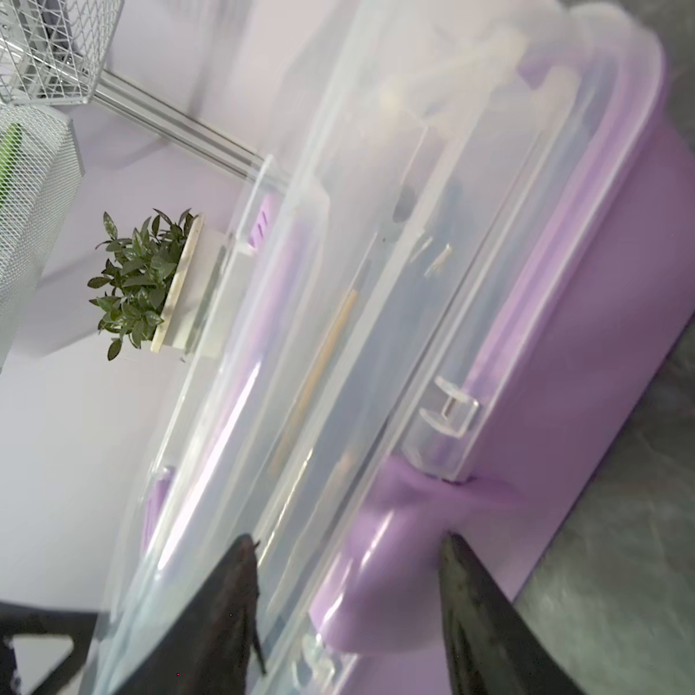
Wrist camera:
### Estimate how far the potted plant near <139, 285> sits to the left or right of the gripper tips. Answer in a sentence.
Lining my fingers up with the potted plant near <139, 285> takes a sideways move of 0.215m to the left.

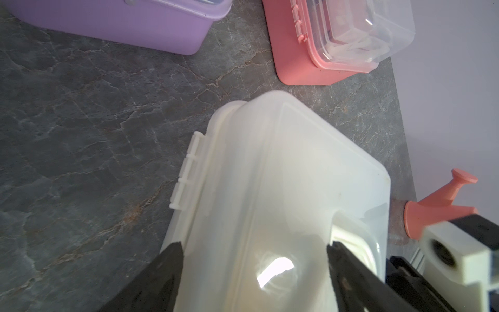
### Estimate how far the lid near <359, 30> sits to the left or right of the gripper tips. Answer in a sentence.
Lining my fingers up with the lid near <359, 30> takes a sideways move of 0.111m to the right.

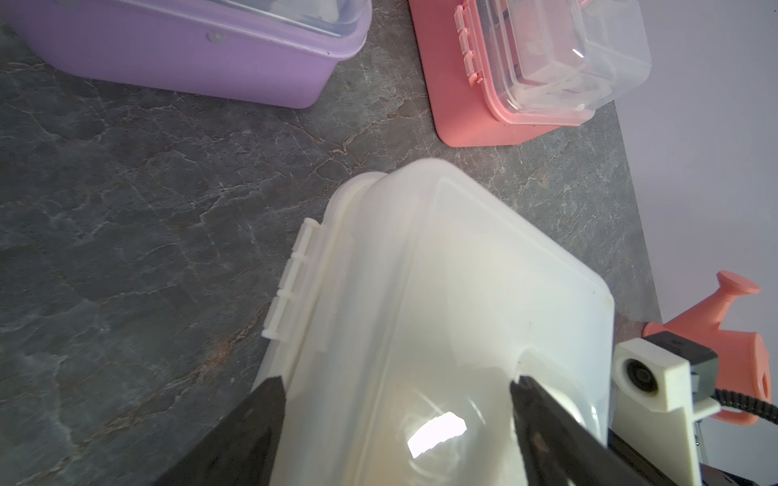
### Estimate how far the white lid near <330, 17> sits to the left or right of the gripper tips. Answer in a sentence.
Lining my fingers up with the white lid near <330, 17> takes a sideways move of 0.029m to the left.

